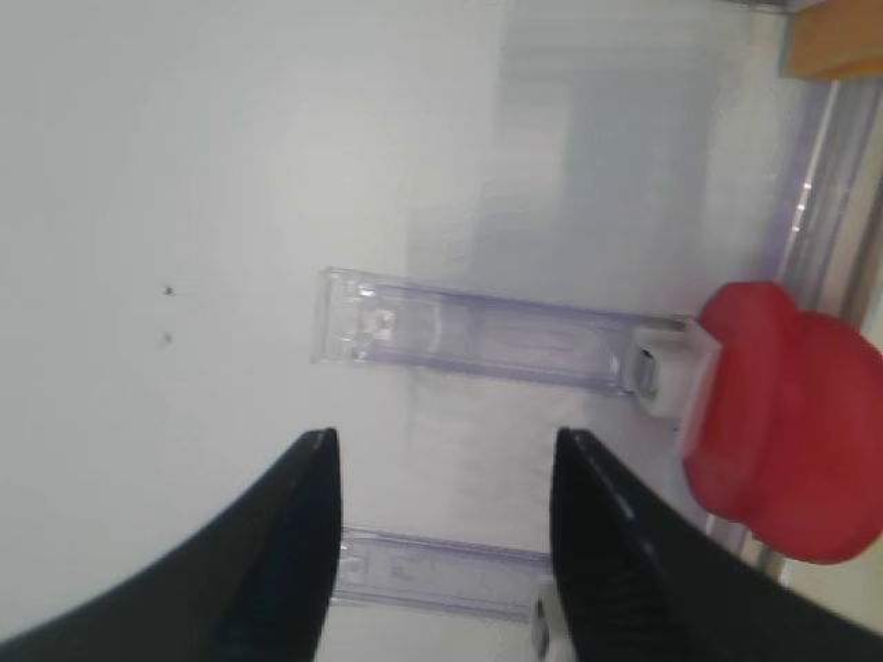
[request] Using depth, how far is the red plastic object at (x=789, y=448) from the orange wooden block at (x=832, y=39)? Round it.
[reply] 5 inches
